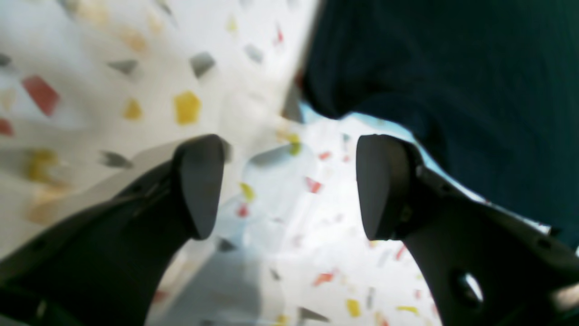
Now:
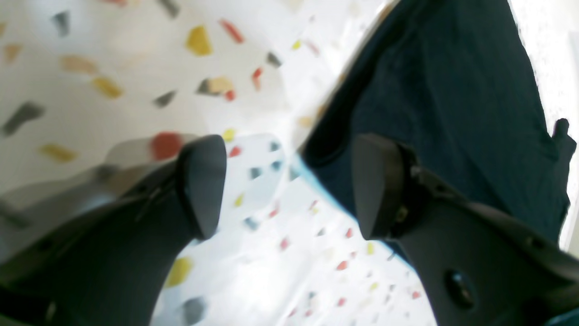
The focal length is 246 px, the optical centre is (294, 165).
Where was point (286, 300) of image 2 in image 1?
[314, 143]
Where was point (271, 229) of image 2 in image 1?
[278, 57]
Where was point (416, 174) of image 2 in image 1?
on the gripper
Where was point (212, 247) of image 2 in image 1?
[211, 77]
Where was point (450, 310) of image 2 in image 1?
on the gripper
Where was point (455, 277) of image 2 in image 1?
on the gripper
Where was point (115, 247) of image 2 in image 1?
on the gripper
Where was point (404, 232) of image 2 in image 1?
on the gripper
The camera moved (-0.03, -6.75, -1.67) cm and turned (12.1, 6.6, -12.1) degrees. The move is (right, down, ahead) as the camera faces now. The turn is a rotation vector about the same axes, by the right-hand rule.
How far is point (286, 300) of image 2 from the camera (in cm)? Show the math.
Same point in image 1: (314, 143)
Lens distortion: small
Corrected for the turn = (314, 143) rotated by (-12.1, -6.6, 12.1) degrees = (284, 197)
Parallax in y = 197 - 300 = -103 px
Pixels from centre = 197 - 165 = 32 px
Depth = (focal length * move down - pixels from centre * move ahead) / parallax = (246 * (-6.75) - 32 * (-1.67)) / (-103) = (-1660.5 - (-53.44)) / (-103) = -1607.06 / (-103) = 15.6 cm
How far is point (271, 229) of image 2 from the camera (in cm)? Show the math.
Same point in image 1: (278, 57)
Lens distortion: small
Corrected for the turn = (278, 57) rotated by (-12.1, -6.6, 12.1) degrees = (268, 110)
Parallax in y = 110 - 229 = -119 px
Pixels from centre = 110 - 165 = -55 px
Depth = (focal length * move down - pixels from centre * move ahead) / parallax = (246 * (-6.75) - (-55) * (-1.67)) / (-119) = (-1660.5 - 91.85) / (-119) = -1752.35 / (-119) = 14.7 cm
